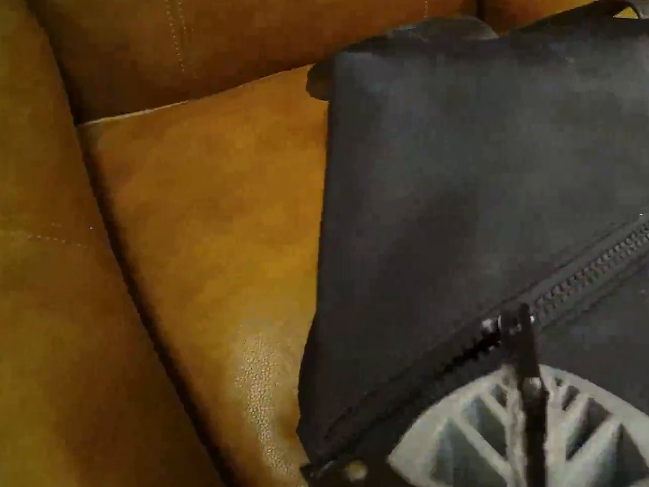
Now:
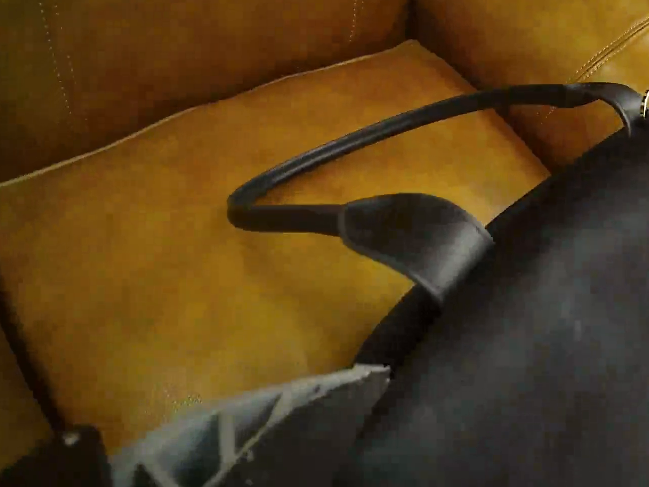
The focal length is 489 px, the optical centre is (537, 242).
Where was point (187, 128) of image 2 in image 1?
[280, 81]
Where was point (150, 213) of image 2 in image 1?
[243, 138]
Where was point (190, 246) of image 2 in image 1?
[274, 165]
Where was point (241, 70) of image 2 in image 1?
[329, 38]
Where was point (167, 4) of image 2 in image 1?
out of view
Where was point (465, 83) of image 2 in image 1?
hidden
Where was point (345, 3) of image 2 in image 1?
out of view
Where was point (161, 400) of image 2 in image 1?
[234, 281]
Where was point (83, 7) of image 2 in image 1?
out of view
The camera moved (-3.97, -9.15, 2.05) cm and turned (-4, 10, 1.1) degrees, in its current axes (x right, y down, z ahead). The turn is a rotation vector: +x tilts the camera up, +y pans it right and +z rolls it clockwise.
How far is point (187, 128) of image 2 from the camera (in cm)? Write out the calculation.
Same point in image 1: (280, 81)
Lens distortion: too large to triangulate
Depth ≈ 39.2 cm
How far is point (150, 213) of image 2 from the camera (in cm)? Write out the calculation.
Same point in image 1: (243, 138)
Lens distortion: too large to triangulate
Depth ≈ 33.4 cm
